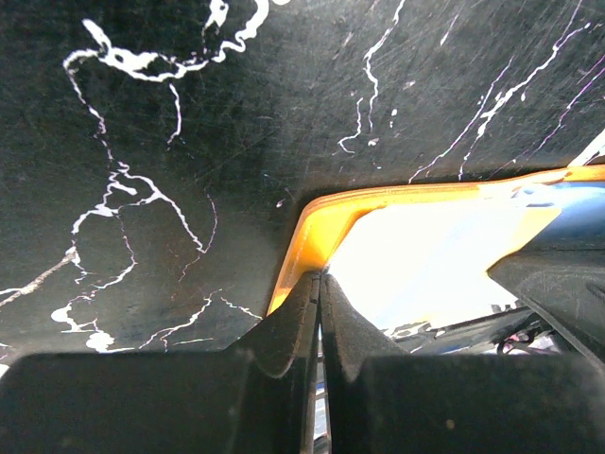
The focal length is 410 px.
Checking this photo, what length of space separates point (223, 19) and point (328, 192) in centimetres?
5.6

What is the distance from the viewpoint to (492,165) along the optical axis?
0.125 m

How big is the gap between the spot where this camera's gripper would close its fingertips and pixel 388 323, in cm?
7.0

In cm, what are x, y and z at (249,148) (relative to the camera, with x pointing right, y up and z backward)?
(-1.1, 1.7, -8.9)

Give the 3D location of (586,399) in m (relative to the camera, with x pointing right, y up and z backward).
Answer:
(0.022, -0.013, -0.030)

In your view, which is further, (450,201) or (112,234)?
(450,201)

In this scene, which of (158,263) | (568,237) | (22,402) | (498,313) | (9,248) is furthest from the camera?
(498,313)

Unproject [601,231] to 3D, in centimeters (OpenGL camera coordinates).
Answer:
(13.4, -0.2, -17.4)

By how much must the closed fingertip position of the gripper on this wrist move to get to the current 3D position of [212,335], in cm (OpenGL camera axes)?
(-4.3, -2.6, -2.4)

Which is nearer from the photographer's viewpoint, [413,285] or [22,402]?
[22,402]

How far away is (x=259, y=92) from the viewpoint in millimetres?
77

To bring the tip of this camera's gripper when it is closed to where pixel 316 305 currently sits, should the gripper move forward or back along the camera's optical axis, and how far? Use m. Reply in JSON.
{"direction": "back", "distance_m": 0.038}

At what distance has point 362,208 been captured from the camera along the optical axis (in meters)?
0.118

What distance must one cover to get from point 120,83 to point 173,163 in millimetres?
21

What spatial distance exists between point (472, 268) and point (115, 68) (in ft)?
0.505

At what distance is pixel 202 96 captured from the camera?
75 mm

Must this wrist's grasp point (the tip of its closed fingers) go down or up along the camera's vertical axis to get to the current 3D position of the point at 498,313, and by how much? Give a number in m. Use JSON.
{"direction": "down", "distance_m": 0.056}

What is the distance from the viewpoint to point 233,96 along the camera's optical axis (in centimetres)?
7.7

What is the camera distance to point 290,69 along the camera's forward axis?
75 millimetres

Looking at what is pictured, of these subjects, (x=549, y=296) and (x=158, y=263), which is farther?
(x=549, y=296)

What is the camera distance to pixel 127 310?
133mm

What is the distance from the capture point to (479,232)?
0.147 metres

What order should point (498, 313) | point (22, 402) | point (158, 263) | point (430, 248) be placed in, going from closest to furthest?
1. point (22, 402)
2. point (158, 263)
3. point (430, 248)
4. point (498, 313)

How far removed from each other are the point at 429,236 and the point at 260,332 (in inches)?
3.01

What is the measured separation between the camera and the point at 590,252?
0.514 feet

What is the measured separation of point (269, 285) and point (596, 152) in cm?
12.6

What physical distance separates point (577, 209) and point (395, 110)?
107 millimetres
